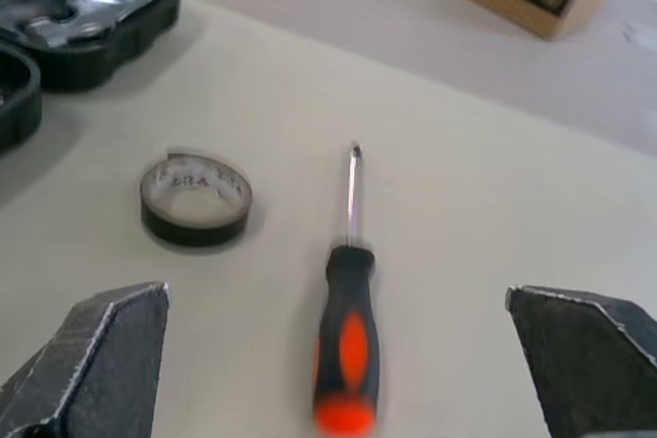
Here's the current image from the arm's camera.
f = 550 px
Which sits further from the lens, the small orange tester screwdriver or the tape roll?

The tape roll.

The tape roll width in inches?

Around 2.0 in.

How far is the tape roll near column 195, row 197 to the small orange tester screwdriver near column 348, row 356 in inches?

Around 4.3 in.

